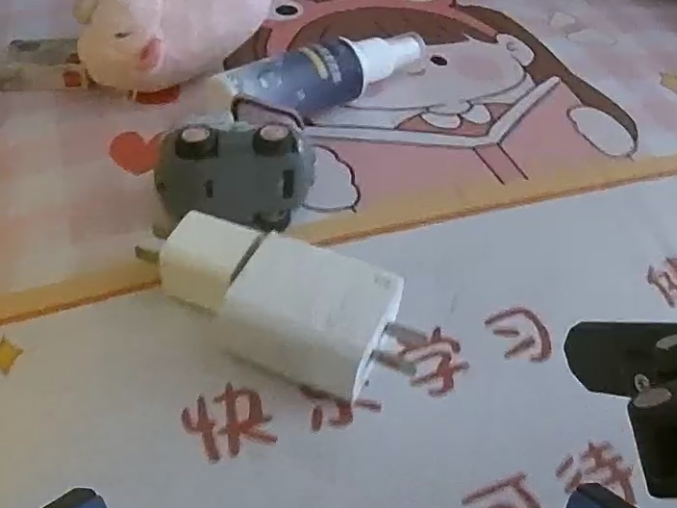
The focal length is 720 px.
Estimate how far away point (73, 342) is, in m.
0.25
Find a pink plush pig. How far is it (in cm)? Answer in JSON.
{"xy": [171, 17], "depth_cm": 31.0}
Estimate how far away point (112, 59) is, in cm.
30.9
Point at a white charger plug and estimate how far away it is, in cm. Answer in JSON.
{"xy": [310, 313], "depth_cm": 22.8}
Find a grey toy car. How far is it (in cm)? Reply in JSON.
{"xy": [245, 174], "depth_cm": 27.1}
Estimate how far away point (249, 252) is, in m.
0.25
